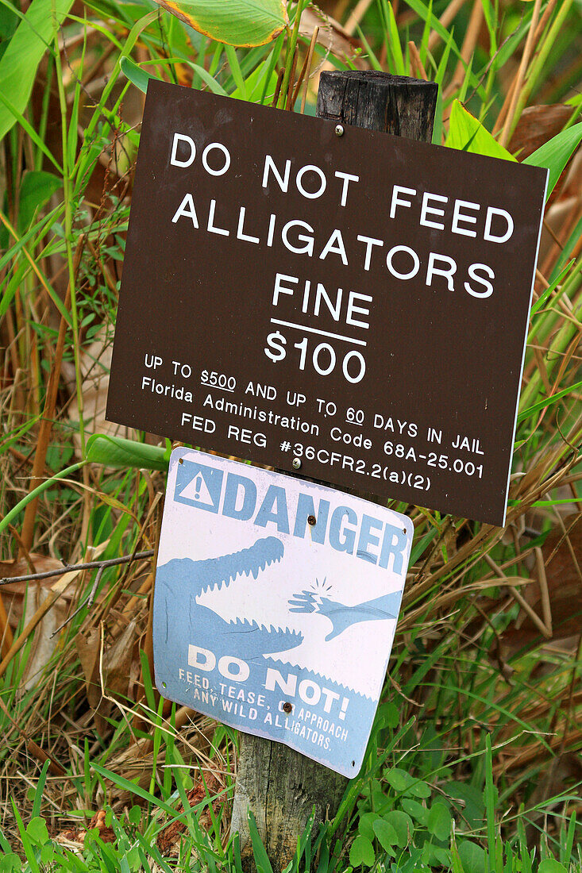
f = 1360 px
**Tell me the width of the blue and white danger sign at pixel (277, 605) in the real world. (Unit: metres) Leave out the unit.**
0.33

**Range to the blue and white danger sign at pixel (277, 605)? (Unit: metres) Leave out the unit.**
1.61

